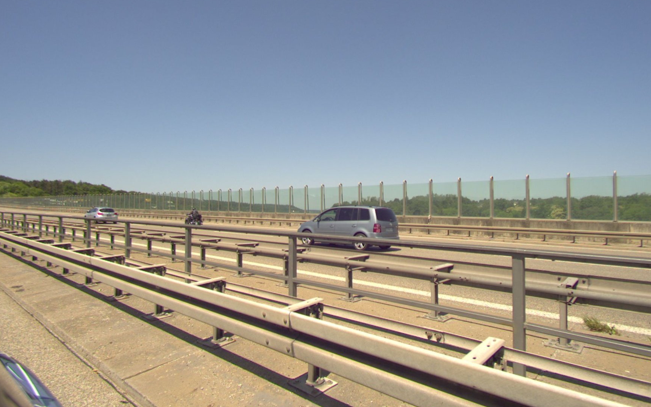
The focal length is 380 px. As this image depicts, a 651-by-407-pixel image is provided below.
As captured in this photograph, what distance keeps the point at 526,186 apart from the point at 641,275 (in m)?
13.1

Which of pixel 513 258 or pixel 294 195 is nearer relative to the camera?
pixel 513 258

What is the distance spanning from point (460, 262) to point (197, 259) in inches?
304

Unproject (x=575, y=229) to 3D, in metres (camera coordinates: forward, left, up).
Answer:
(19.71, -13.14, -1.31)

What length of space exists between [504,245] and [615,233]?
15.8 ft

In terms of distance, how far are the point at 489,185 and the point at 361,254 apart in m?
13.5

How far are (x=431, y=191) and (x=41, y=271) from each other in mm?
21866

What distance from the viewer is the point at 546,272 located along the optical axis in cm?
934

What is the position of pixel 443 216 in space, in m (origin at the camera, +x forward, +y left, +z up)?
(11.51, -3.62, -0.38)

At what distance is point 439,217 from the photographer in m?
11.4

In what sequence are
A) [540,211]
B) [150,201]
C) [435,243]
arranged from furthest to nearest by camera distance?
[150,201]
[540,211]
[435,243]

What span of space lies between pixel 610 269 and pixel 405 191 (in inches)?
666

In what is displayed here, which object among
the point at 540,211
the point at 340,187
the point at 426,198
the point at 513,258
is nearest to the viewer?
the point at 513,258

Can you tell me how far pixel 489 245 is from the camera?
61.0 feet

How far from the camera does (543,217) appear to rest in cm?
2084

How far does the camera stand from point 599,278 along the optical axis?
8571 millimetres

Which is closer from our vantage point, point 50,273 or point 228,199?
point 50,273

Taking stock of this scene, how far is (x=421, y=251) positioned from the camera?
11865 mm

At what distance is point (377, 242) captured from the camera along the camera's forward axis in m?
12.9

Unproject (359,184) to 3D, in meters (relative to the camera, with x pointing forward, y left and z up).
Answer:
(29.34, -2.68, 1.42)

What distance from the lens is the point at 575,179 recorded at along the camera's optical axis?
65.3 feet

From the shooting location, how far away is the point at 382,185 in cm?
2817

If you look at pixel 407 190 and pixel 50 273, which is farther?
pixel 407 190
